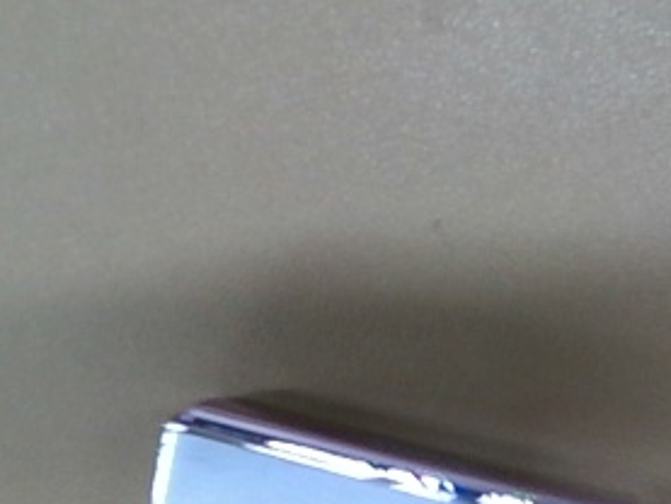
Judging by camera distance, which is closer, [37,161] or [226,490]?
[226,490]

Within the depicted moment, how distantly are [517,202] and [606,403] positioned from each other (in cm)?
3.5

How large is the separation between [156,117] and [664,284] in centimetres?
8.4

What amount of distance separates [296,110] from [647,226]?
5.8 cm

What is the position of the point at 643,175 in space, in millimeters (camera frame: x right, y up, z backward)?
(47, 12, -139)

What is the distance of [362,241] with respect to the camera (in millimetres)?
149

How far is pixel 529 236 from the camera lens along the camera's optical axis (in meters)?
0.14

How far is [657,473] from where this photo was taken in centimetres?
14.2

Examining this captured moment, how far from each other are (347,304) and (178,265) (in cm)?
2.8

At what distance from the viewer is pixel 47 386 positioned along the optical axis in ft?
0.53

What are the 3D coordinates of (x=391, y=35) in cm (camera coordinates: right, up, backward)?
(0.9, 3.4, -14.6)

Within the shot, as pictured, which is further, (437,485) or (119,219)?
(119,219)

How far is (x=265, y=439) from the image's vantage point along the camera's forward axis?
0.457 ft

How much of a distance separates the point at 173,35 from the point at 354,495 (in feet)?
0.25

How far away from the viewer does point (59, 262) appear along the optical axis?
160 mm

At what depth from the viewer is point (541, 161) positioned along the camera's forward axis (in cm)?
14.2

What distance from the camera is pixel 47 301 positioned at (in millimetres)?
161

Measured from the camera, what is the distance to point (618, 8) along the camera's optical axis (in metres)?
0.14

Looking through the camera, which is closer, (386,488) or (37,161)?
(386,488)

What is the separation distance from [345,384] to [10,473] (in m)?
0.06

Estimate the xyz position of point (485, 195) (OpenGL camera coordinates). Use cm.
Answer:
(2.3, 0.9, -14.5)
